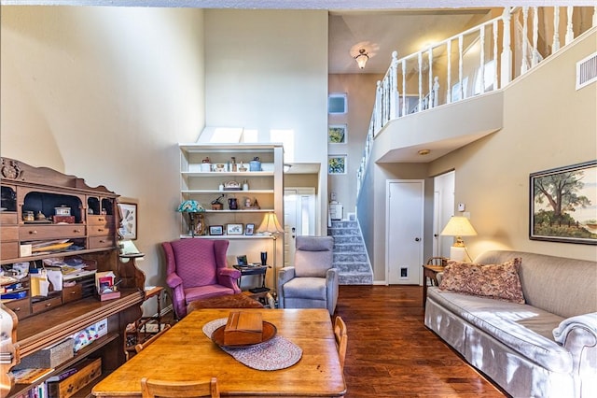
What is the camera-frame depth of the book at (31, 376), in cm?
152.0
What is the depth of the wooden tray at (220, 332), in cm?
151.4
